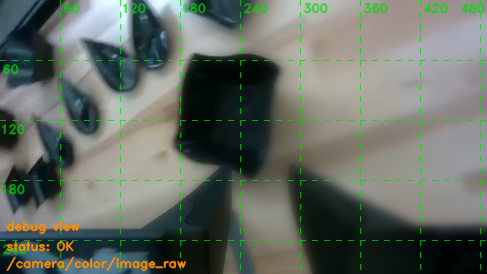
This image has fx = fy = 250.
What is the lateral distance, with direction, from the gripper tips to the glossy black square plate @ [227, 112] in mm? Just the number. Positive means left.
24

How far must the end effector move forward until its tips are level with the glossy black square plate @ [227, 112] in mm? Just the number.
125

